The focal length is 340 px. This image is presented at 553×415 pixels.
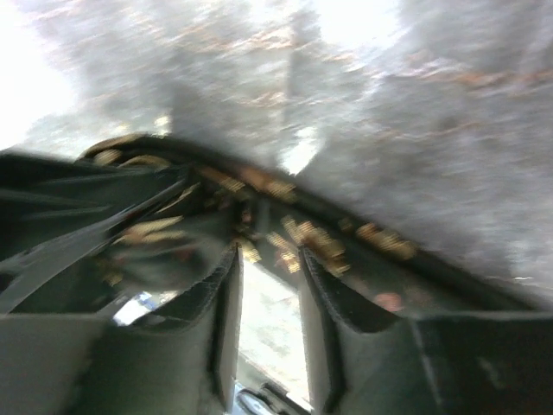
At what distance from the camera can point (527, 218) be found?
0.303ft

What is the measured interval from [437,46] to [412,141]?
0.026 metres

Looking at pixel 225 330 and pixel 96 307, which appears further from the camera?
pixel 96 307

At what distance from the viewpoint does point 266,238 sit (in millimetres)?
161

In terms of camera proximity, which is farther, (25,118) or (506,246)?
(25,118)

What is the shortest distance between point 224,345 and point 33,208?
111mm

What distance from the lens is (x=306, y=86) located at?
10.5 cm

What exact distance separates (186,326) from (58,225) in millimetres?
105

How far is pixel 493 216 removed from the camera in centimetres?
9.7

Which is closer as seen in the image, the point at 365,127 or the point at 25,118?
the point at 365,127

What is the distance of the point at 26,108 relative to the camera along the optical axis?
0.834 ft

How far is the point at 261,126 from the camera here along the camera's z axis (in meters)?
0.127

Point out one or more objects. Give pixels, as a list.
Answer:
- tie (298, 238)

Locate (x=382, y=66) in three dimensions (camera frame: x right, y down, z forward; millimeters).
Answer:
(28, -37, 88)

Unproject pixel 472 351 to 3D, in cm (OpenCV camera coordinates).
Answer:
(1.9, 1.4, 3.2)

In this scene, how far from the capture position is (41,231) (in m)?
0.139

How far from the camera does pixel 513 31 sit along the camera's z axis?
6.9 centimetres

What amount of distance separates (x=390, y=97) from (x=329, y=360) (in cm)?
6.9
